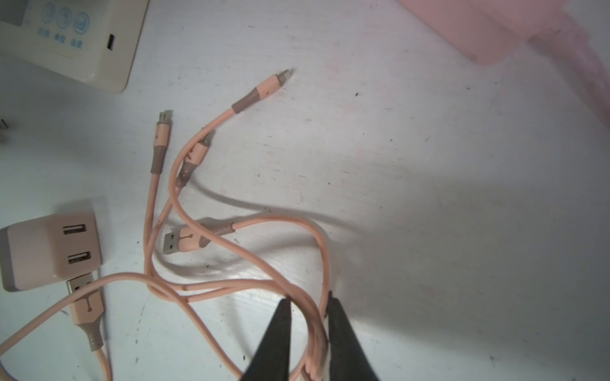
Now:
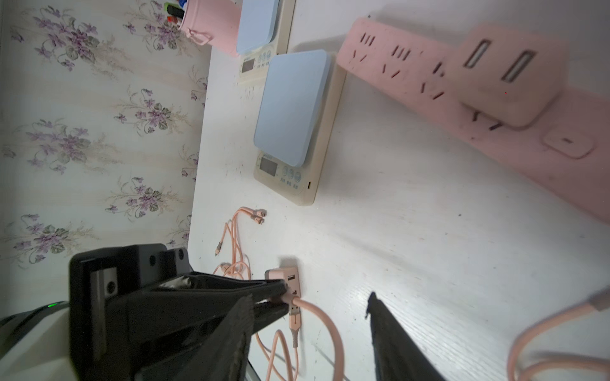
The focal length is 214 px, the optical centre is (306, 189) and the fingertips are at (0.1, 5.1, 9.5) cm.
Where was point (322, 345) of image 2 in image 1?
[149, 329]
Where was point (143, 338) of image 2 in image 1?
out of view
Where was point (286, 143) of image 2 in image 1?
out of view
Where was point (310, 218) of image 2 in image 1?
[122, 116]
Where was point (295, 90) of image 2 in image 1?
out of view
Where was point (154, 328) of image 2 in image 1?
out of view
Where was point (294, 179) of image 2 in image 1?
[72, 28]
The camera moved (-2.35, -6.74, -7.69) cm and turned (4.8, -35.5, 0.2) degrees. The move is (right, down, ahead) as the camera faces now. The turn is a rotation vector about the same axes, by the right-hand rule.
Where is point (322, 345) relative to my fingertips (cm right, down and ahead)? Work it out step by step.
Same point in image 1: (149, 329)
Lens distortion: small
With the camera's turn undone = (149, 329) rotated by (-4.8, 35.5, -0.2) degrees = (300, 325)
Disparity in x = 300 - 322 = -22 px
Pixels from centre = 300 - 306 = -6 px
Depth = (focal length * move right - pixels from centre * move ahead) / disparity = (214 * (-2.35) - (-6) * (-7.69)) / (-22) = (-502.9 - 46.14) / (-22) = -549.04 / (-22) = 25.0 cm
Right of the camera: about 1.8 cm
Down from the camera: about 17.1 cm
Offset = (right, down, depth) - fingertips = (1.8, 17.1, 25.0) - (0.1, 5.1, 9.5) = (1.7, 12.0, 15.5) cm
Between the fingers? no
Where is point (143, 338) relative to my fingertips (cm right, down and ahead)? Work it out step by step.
Same point in image 1: out of view, so can't triangulate
Estimated depth: about 10.5 cm
Right of the camera: about -8.1 cm
Down from the camera: about 6.8 cm
Offset = (right, down, depth) - fingertips = (-8.1, 6.8, 10.5) - (0.1, 5.1, 9.5) = (-8.2, 1.7, 1.0) cm
Between the fingers? no
